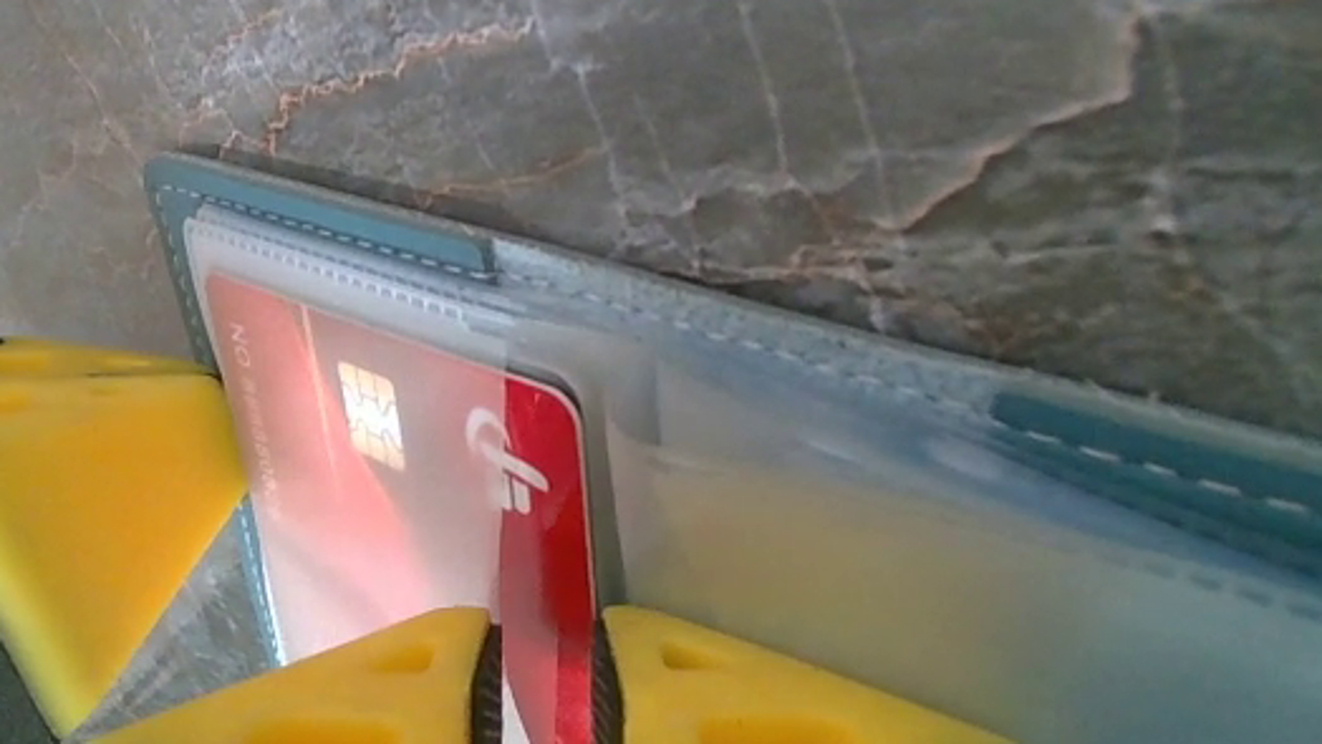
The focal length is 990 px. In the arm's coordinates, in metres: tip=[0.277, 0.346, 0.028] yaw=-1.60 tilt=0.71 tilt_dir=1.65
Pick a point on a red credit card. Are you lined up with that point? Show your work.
Red credit card: at (415, 467)
Spot straight below the gripper: (557, 639)
Error right in the picture ≈ -0.020 m
Error up in the picture ≈ 0.009 m
Picture right, in the arm's axes = (cos(yaw), sin(yaw)) = (cos(-1.60), sin(-1.60)) = (-0.029, -1.000)
Picture up, in the arm's axes = (-sin(yaw), cos(yaw)) = (1.000, -0.029)
Move = error right * picture right + error up * picture up = -0.020 * (-0.029, -1.000) + 0.009 * (1.000, -0.029) = (0.010, 0.020) m
Goal = tip + move = (0.277, 0.346) + (0.010, 0.020) = (0.287, 0.366) m
Length of the move = sqrt(0.010^2 + 0.020^2) = 0.022 m
Lined up (within 0.02 m)? 0.022 >= 0.02, so no
